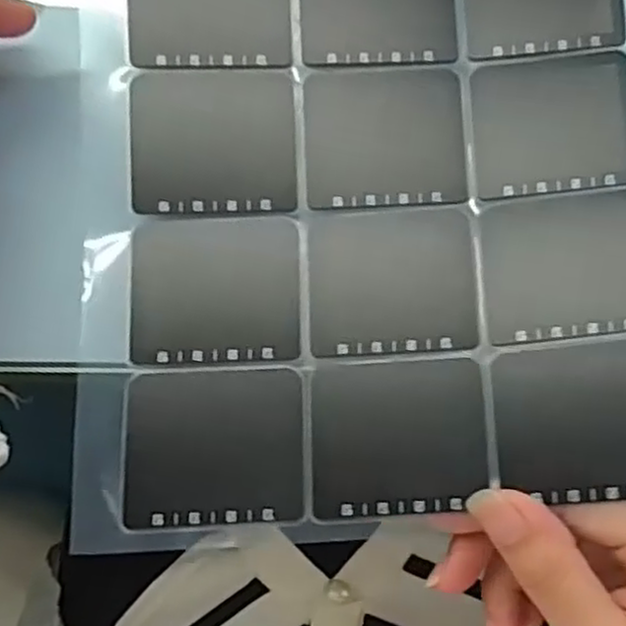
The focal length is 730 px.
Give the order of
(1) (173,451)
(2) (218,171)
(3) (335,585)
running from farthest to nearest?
(3) (335,585), (2) (218,171), (1) (173,451)

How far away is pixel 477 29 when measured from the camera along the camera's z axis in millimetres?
269

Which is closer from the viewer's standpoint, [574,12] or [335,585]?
[574,12]

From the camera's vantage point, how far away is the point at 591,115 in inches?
9.84

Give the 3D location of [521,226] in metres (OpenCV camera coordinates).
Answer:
(0.072, -0.029, 0.245)

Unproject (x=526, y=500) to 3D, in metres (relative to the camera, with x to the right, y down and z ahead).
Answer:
(0.064, 0.056, 0.207)

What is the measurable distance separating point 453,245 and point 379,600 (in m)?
0.16

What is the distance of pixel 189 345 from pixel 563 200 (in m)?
0.14

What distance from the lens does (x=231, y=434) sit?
0.24m

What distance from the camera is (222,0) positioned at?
27.8 cm

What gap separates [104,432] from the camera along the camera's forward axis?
24.3 cm

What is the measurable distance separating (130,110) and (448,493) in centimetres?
16.9

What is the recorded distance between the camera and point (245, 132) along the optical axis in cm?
26.8

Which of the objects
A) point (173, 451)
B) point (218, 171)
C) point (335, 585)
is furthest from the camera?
point (335, 585)

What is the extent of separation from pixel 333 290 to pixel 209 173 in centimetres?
6.0

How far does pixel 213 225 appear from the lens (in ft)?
0.86

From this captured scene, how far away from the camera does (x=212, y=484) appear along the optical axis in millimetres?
235

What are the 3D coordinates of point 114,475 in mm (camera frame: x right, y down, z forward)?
(-61, 52, 238)

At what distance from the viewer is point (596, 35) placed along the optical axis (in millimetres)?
257

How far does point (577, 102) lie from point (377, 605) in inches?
8.63

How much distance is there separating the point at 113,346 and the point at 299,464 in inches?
2.87

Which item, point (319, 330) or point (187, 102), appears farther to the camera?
point (187, 102)

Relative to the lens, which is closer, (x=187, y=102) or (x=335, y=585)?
(x=187, y=102)
